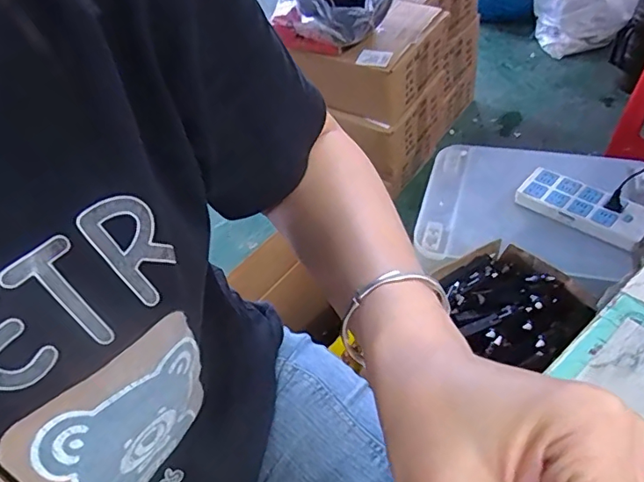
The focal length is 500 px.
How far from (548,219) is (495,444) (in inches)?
33.76

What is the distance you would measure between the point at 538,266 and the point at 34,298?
0.680 m

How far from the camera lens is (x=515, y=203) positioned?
0.933 metres

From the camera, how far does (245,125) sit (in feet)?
0.819

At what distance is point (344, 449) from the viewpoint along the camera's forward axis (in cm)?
36.1

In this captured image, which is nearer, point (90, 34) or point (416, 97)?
point (90, 34)

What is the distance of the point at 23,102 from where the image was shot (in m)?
0.174

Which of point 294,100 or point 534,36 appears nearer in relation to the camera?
point 294,100

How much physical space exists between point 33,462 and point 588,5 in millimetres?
2073

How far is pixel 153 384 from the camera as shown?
0.208 metres

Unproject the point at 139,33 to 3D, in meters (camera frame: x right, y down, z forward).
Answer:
(-0.066, -0.075, 0.192)

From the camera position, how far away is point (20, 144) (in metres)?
0.177

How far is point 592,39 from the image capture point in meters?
1.743

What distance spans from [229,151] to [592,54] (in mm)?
1877

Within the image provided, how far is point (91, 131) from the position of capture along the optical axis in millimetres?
181

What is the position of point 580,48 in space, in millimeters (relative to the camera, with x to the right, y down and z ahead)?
(925, -684, 1788)

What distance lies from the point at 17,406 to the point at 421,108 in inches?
47.87

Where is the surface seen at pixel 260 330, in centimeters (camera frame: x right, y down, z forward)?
(-5.7, 8.5, 47.2)

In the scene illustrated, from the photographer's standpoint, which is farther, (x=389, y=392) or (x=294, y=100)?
(x=294, y=100)

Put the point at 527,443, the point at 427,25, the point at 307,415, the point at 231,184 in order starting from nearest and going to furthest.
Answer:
the point at 527,443 → the point at 231,184 → the point at 307,415 → the point at 427,25

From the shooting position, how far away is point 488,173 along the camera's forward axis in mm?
1011

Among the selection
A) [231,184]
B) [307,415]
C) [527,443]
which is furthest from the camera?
[307,415]

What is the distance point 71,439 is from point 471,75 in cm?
159.7
